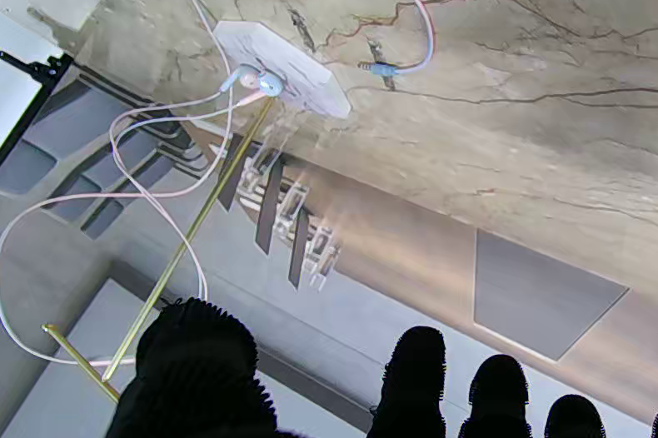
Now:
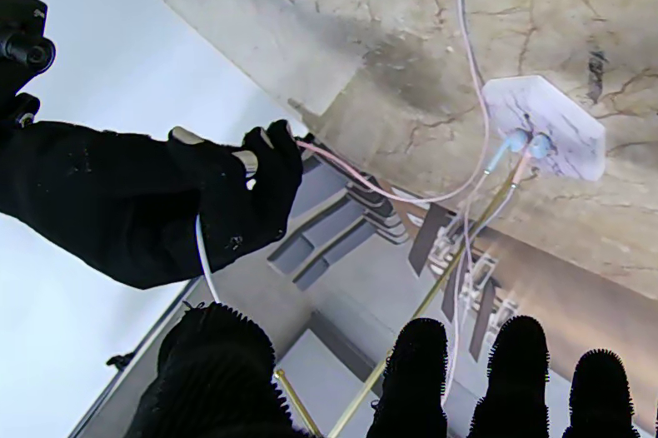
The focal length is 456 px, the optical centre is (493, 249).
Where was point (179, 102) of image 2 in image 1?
out of view
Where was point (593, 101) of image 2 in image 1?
[312, 49]
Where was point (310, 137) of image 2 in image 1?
[67, 58]
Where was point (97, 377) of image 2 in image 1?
out of view
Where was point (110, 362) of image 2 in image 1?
out of view
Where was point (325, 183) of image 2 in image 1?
[100, 112]
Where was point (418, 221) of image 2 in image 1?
[221, 151]
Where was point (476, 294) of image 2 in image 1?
[290, 224]
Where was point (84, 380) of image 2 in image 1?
out of view
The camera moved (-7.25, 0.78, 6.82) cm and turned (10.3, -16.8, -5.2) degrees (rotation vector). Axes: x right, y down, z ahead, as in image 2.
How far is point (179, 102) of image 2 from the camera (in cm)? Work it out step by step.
Match in image 1: out of view, so can't triangulate
Depth ≈ 141.4 cm
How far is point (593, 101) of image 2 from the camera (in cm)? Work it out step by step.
Match in image 1: (312, 49)
Lens distortion: small
Without the rotation = (312, 49) rotated by (-10.3, 16.8, 5.2) degrees = (473, 142)
Shift in x = 473 − 593 = -120 px
Pixels from centre = 473 − 493 = -20 px
Depth = (focal length × move right − pixels from centre × move ahead) ÷ shift = (456 × (-7.25) − (-20) × 6.82) ÷ (-120) = (-3306 − (-136.4)) ÷ (-120) = -3169.6 ÷ (-120) = 26.4 cm
